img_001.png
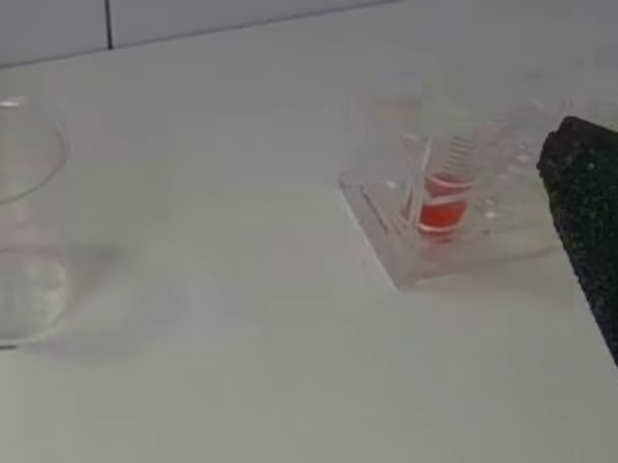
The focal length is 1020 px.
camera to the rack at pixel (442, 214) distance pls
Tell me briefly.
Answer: Looks like 538 mm.
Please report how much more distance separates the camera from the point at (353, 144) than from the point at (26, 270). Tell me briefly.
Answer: Approximately 94 mm.
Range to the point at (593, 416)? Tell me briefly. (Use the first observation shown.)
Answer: It's about 512 mm away.
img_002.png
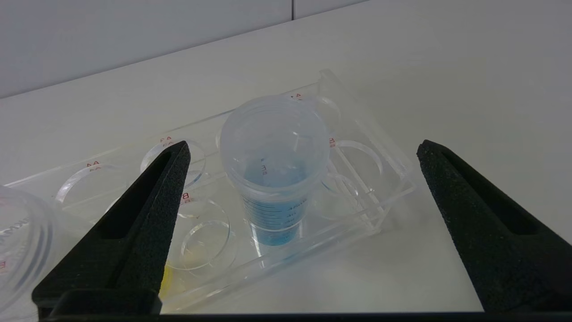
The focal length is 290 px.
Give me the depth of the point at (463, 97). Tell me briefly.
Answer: 268 mm or so.
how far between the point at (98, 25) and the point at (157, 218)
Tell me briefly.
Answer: That's roughly 264 mm.
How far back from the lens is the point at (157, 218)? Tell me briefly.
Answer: The point at (157, 218) sits about 86 mm away.
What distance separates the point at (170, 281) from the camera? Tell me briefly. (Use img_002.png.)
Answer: That's 176 mm.
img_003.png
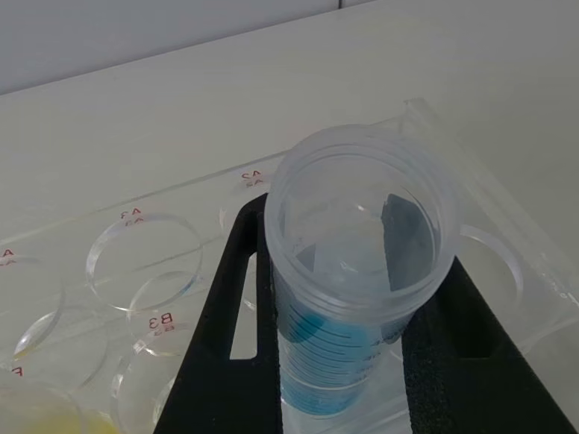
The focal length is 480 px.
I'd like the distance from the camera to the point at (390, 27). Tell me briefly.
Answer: 322 mm or so.
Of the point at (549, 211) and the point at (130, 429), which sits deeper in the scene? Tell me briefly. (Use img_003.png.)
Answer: The point at (549, 211) is farther.
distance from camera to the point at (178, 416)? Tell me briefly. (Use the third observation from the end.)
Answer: The camera is 487 mm from the point at (178, 416).
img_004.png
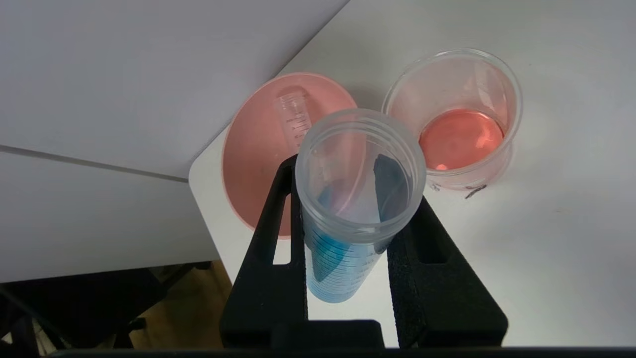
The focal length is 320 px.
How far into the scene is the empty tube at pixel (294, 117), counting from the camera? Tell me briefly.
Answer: Its depth is about 314 mm.
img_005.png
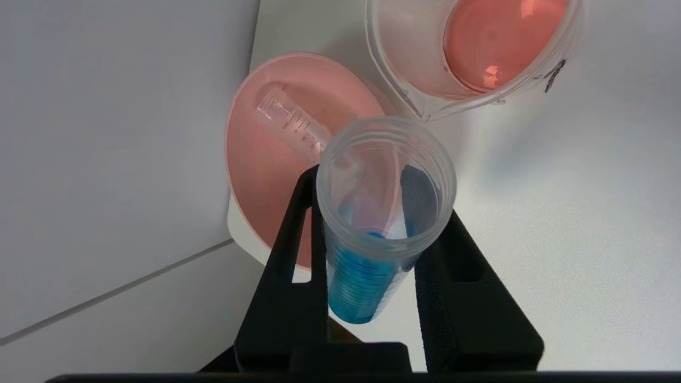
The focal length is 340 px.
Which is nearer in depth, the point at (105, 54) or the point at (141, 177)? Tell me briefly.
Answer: The nearer one is the point at (105, 54).
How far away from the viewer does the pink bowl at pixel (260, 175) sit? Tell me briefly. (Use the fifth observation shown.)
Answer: I'd say 290 mm.
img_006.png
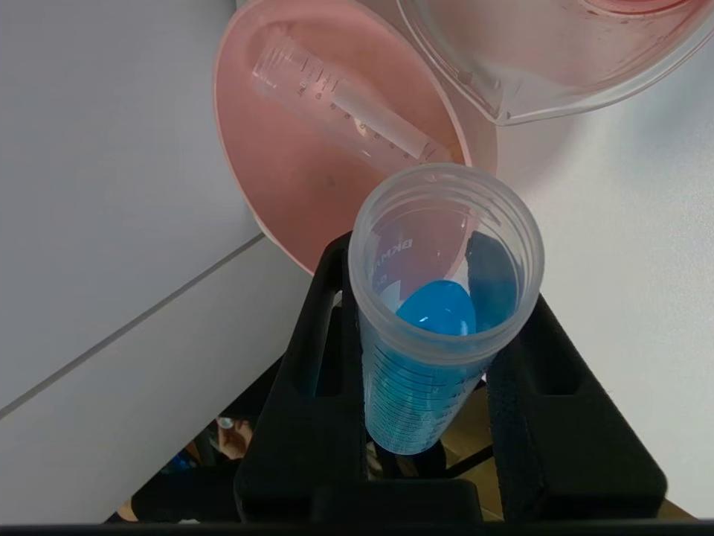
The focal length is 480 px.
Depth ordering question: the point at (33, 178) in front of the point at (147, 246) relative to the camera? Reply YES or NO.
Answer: YES
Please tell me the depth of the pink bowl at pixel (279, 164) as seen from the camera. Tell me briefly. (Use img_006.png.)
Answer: The depth is 279 mm.
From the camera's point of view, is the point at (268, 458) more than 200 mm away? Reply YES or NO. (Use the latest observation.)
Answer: NO
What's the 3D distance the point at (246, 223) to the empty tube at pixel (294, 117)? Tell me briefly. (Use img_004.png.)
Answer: Around 112 mm.
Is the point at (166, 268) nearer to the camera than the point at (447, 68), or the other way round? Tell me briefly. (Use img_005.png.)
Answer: The point at (447, 68) is the nearer one.
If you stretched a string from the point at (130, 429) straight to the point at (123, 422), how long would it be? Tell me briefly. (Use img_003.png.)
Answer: Straight line: 4 mm.
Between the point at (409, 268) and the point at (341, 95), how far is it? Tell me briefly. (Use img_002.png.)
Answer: 160 mm
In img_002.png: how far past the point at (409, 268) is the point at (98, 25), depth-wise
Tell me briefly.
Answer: 84 mm.
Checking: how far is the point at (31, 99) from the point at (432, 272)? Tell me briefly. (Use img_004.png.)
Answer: The distance is about 343 mm.
